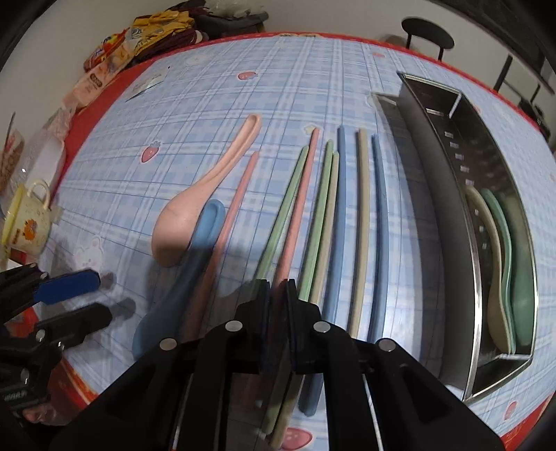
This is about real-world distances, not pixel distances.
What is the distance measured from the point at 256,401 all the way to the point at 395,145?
0.755 feet

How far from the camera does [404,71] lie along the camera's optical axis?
21.2 cm

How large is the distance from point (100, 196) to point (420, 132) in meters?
0.34

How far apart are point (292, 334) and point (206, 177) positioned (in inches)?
5.17

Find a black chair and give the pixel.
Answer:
[427,31]

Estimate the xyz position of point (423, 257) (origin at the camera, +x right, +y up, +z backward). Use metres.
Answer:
(0.104, -0.019, -0.125)

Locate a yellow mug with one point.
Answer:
(27, 222)

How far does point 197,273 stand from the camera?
139mm

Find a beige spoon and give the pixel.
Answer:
(497,300)

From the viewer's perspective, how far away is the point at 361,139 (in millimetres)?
163

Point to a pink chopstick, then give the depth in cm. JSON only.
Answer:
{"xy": [306, 180], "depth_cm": 15.6}

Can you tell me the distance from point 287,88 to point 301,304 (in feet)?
0.74

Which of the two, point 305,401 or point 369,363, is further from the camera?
point 305,401

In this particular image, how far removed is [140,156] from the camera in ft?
0.65

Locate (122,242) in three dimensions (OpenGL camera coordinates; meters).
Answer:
(-0.142, -0.011, -0.159)

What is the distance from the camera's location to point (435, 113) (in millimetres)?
173

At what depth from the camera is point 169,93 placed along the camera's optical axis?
0.803 ft

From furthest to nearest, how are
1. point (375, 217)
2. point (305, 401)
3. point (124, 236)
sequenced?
1. point (124, 236)
2. point (375, 217)
3. point (305, 401)

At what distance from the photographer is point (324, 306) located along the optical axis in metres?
0.12

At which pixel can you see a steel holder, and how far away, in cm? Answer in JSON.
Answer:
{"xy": [451, 207], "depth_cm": 10.8}

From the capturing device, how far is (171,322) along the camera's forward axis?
0.12 metres

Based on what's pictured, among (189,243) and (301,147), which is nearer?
(189,243)
